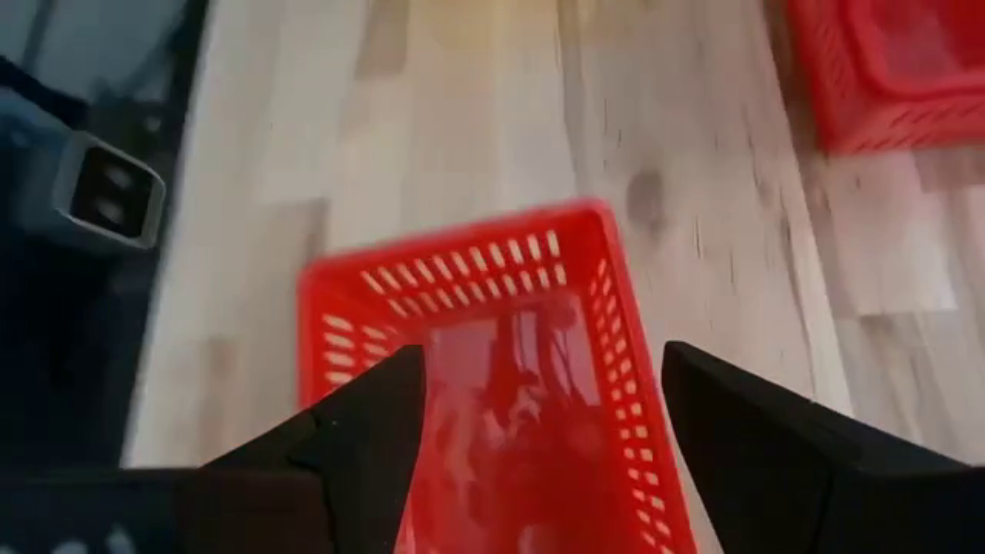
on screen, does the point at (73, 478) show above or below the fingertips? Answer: Below
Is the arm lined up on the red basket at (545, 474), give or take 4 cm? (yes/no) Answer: No
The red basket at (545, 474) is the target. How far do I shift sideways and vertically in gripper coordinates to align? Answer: 0.6 cm to the right, 8.8 cm down
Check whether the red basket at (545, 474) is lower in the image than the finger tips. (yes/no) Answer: Yes
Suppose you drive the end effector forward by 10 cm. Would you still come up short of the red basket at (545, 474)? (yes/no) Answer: No
